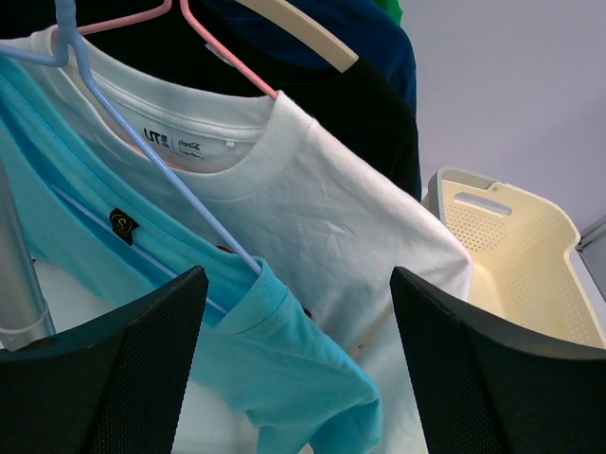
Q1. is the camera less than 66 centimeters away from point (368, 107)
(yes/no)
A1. Yes

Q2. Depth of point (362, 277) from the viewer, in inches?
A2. Estimated at 9.8 inches.

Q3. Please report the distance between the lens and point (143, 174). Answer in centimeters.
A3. I'd say 27.6 centimeters.

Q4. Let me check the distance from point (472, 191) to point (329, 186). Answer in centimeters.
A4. Straight line: 50.9 centimeters.

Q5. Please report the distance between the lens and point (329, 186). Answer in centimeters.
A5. It's roughly 21.9 centimeters from the lens.

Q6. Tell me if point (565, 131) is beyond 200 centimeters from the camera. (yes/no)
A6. No

